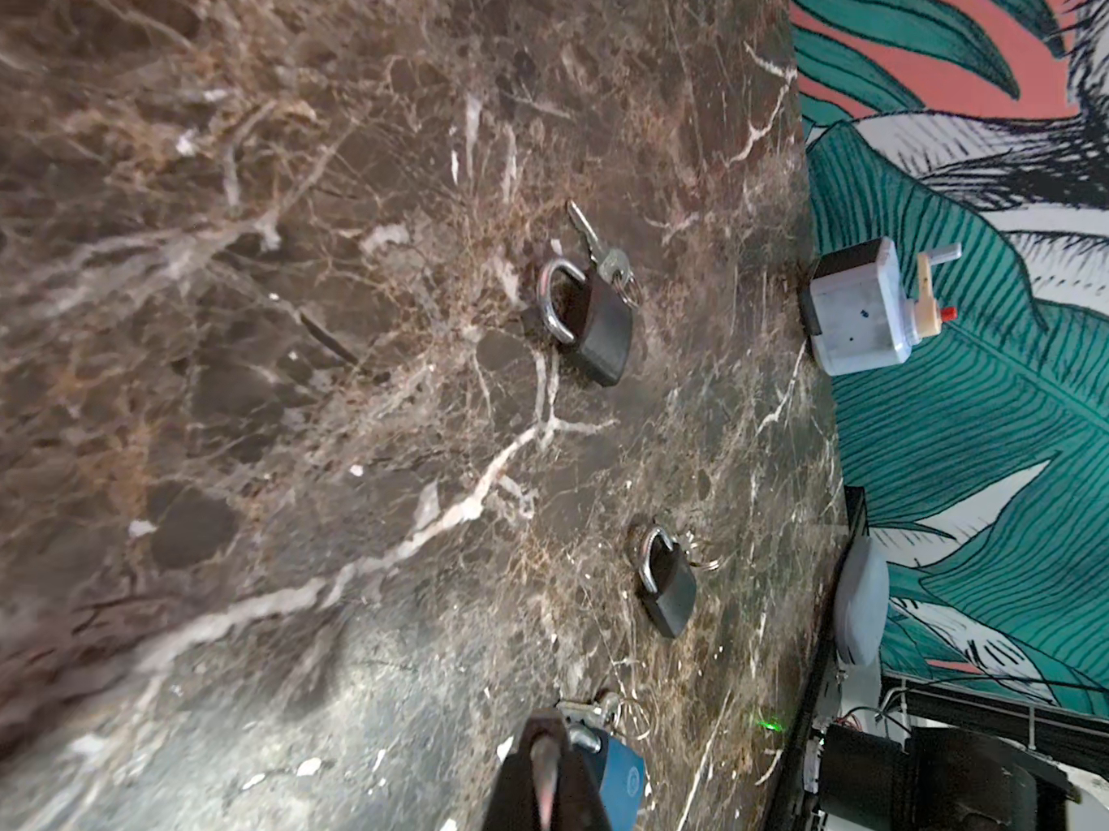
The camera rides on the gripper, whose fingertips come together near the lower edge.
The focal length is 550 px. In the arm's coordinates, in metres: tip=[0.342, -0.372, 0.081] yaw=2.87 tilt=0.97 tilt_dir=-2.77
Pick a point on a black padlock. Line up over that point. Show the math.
Black padlock: at (667, 586)
Going straight down, the gripper lands at: (338, 698)
Gap right in the picture ≈ 0.152 m
Gap up in the picture ≈ 0.009 m
Picture right, in the arm's axes = (cos(yaw), sin(yaw)) = (cos(2.87), sin(2.87)) = (-0.963, 0.268)
Picture up, in the arm's axes = (-sin(yaw), cos(yaw)) = (-0.268, -0.963)
Move = gap right · picture right + gap up · picture up = 0.152 · (-0.963, 0.268) + 0.009 · (-0.268, -0.963) = (-0.149, 0.032) m
Target = tip + move = (0.342, -0.372) + (-0.149, 0.032) = (0.193, -0.340) m
Distance to move = √((-0.149)² + 0.032²) = 0.152 m
Already lined up (within 0.02 m)? 0.152 ≥ 0.02, so no
